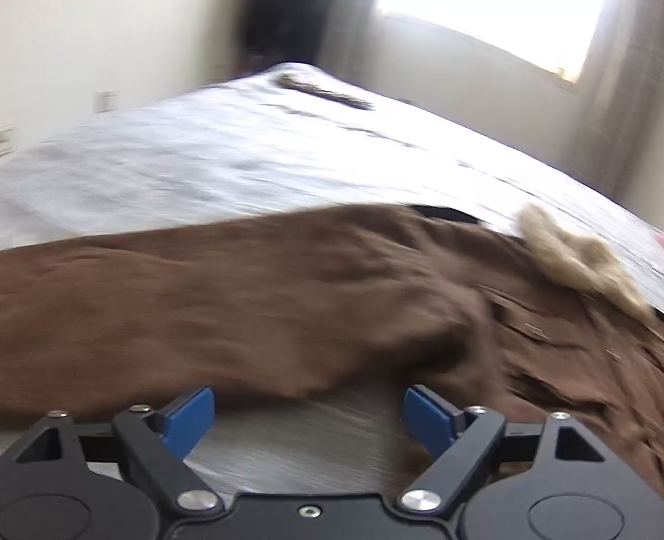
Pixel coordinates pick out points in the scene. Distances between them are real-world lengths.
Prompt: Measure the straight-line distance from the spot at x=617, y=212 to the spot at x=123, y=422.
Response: approx. 164.7 centimeters

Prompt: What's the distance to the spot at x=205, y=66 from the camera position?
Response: approx. 175.2 centimeters

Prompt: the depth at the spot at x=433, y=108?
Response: approx. 223.2 centimeters

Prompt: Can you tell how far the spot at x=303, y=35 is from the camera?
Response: approx. 191.7 centimeters

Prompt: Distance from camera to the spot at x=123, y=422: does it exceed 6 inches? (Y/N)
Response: N

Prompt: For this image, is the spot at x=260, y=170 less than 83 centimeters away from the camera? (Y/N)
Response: Y

